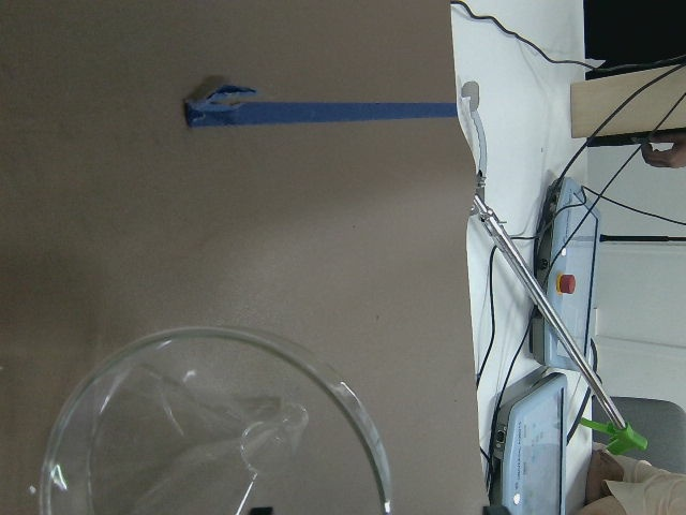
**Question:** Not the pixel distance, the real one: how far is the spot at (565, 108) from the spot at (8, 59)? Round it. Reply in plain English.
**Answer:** Measured in 3D, the distance from the spot at (565, 108) to the spot at (8, 59) is 0.85 meters.

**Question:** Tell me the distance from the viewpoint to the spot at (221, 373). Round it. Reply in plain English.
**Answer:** The photo places the spot at (221, 373) at a depth of 0.22 meters.

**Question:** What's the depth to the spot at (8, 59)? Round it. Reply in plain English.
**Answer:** In camera coordinates, the spot at (8, 59) has a depth of 0.15 meters.

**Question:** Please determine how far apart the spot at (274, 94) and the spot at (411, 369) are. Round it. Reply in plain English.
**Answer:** Measured in 3D, the distance from the spot at (274, 94) to the spot at (411, 369) is 0.19 meters.

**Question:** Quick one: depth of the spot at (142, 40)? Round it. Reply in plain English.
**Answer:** The z-distance from the camera to the spot at (142, 40) is 0.19 meters.

